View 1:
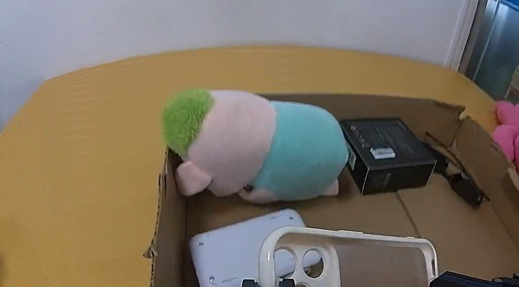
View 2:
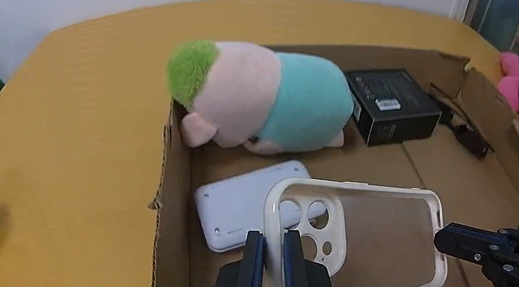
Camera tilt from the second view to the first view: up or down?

up

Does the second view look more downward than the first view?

yes

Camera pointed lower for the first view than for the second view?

no

